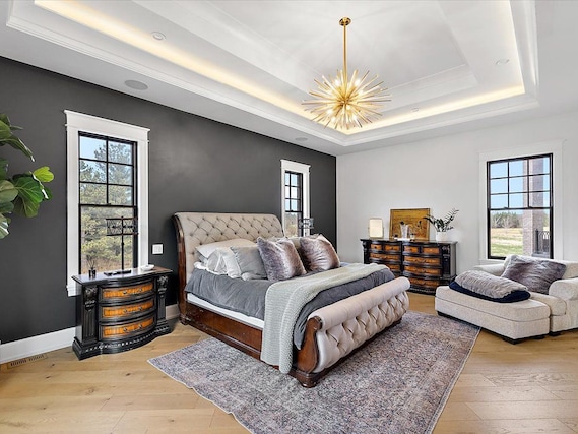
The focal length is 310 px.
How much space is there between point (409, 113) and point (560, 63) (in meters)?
2.31

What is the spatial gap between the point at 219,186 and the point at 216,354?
2536 mm

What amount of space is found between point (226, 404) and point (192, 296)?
1.74m

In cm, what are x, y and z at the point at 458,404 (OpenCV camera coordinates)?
(122, 134, 219)

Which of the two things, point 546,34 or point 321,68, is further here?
point 321,68

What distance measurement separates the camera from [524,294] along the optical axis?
3.46 metres

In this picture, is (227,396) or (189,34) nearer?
(227,396)

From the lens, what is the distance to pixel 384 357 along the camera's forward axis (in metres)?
2.92

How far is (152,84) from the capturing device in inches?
136

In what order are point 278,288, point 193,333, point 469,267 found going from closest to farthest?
1. point 278,288
2. point 193,333
3. point 469,267

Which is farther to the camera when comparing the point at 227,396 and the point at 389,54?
the point at 389,54

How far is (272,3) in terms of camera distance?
2.78 m

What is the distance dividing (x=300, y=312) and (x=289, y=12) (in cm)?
275

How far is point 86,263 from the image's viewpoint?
3400 millimetres

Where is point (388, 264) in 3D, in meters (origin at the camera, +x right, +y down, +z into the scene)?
(1.89, 0.91, 5.82)

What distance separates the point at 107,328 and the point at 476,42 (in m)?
4.71

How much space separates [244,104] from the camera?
167 inches

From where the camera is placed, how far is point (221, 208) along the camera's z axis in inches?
187

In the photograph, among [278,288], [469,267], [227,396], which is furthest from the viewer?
[469,267]

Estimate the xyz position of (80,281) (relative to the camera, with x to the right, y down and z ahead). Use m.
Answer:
(-2.01, 0.62, 2.94)

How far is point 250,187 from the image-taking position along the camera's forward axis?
521 centimetres

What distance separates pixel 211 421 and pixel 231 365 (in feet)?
2.47

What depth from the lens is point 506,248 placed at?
5109 millimetres
